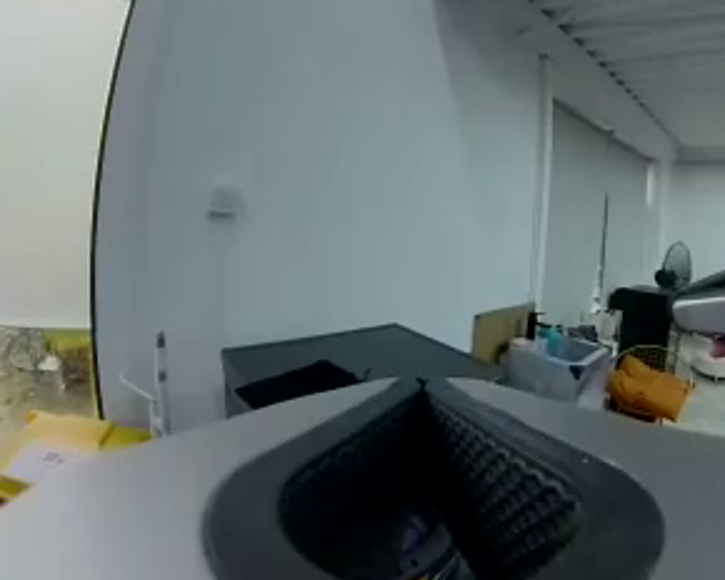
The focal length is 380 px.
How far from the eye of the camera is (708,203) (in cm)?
367.2

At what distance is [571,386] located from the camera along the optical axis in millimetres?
1782

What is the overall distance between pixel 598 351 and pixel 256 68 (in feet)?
7.039

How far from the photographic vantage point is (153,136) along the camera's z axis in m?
1.007

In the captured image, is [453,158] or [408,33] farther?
[453,158]

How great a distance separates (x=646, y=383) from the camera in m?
1.936

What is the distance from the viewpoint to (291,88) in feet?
3.883

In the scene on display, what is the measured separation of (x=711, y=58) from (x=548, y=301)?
2240 mm

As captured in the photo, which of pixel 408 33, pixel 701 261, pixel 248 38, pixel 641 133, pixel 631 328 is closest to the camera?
pixel 248 38

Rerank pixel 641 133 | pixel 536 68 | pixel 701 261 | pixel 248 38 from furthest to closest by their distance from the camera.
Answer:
pixel 701 261 → pixel 641 133 → pixel 536 68 → pixel 248 38

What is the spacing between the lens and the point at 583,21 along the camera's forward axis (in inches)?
67.64

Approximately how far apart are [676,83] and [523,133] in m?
1.834

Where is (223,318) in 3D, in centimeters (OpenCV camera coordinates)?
(-45.5, 10.3, 126.4)

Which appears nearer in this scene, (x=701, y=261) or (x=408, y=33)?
(x=408, y=33)

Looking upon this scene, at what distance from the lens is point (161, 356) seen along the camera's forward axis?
2.663 ft

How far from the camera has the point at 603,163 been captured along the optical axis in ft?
9.537

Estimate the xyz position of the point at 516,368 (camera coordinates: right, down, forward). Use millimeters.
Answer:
(849, 474, 2057)

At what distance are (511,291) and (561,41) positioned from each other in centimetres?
180.2

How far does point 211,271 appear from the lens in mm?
1209

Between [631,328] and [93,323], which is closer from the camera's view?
[93,323]

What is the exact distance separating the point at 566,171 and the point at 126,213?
2.787 meters

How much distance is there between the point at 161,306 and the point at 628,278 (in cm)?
450.8

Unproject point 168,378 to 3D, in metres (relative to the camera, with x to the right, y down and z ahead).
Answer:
(-0.618, 0.299, 1.209)
